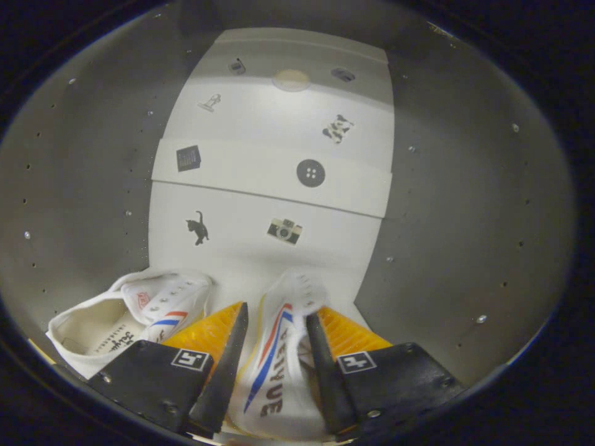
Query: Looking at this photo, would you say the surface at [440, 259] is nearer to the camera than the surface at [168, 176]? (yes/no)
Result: yes
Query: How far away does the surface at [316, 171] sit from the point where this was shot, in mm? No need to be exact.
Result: 259
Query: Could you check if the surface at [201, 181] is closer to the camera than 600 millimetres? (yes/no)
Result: yes
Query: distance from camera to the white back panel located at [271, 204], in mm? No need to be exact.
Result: 260
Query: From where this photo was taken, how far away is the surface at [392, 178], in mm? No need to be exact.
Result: 263
